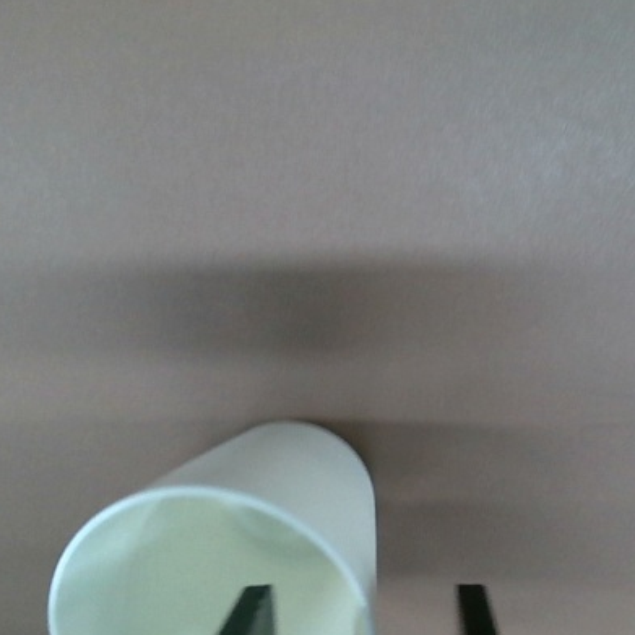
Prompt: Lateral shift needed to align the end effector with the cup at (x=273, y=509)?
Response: 18 mm left

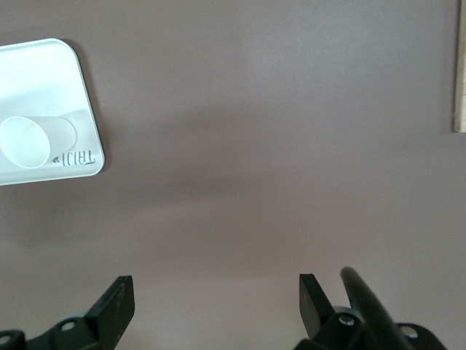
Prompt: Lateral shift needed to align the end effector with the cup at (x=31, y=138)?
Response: 301 mm left

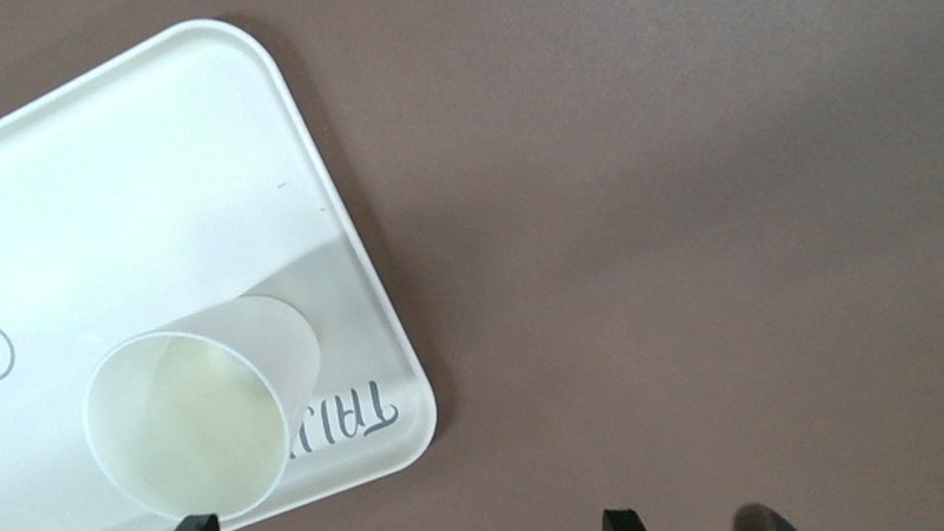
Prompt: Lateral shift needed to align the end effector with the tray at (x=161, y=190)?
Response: 121 mm left

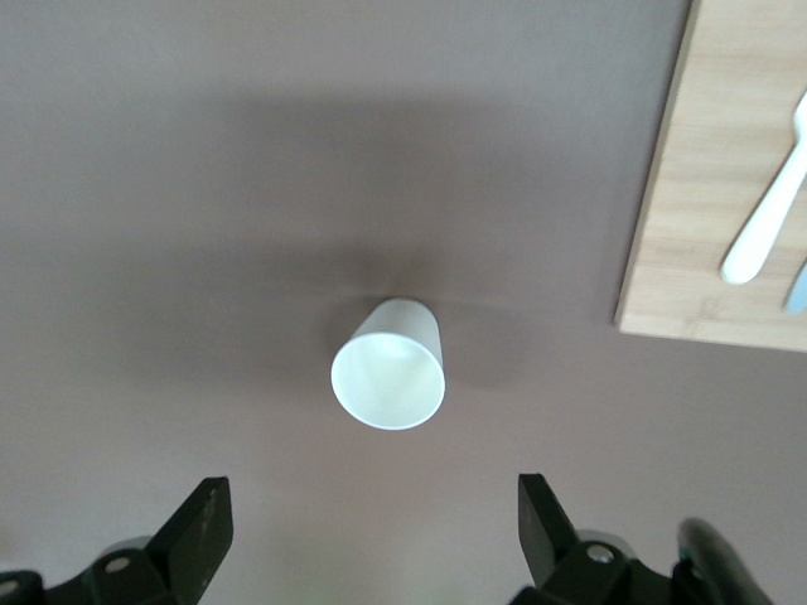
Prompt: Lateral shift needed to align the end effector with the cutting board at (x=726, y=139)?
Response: 211 mm right

